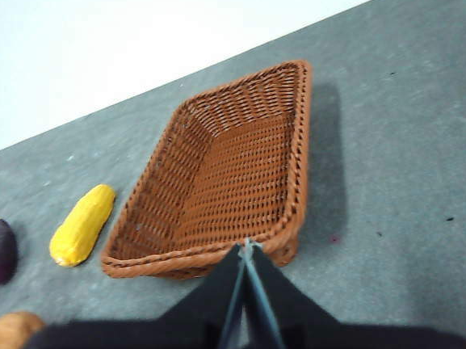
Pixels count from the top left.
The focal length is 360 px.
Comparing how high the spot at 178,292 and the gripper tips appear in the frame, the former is lower.
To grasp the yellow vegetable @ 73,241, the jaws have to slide left.
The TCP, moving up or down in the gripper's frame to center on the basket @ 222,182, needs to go 8.1 cm down.
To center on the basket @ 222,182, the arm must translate left.
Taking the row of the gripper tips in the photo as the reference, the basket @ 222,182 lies above it.
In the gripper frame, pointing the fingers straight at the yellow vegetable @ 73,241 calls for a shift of 20.5 cm to the left and 14.8 cm down.
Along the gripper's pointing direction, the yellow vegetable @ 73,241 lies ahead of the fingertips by 26.0 cm.
